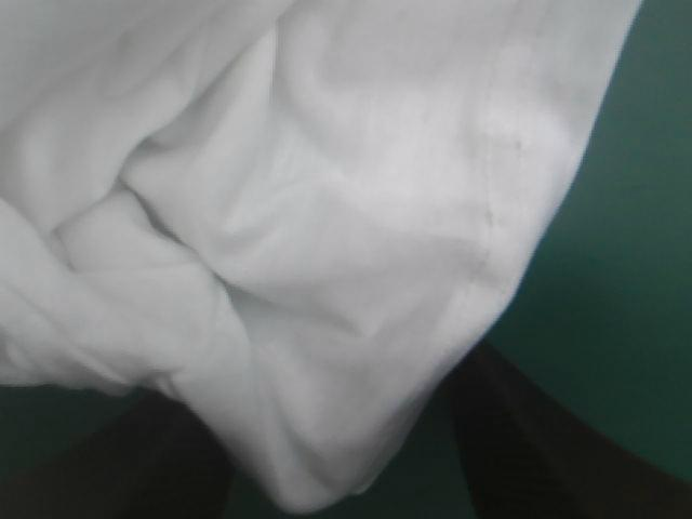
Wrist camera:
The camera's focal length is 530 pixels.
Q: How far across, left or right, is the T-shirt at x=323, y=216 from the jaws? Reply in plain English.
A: Maybe 0.5 cm left.
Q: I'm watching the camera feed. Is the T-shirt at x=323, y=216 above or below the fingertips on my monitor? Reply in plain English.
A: In the 2D image, the T-shirt at x=323, y=216 is above the fingertips.
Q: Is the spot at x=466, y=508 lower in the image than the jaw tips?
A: Yes.
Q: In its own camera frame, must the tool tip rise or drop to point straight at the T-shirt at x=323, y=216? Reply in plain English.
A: Camera frame says up.
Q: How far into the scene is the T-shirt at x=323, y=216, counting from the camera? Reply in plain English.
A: Its depth is about 9.5 cm.
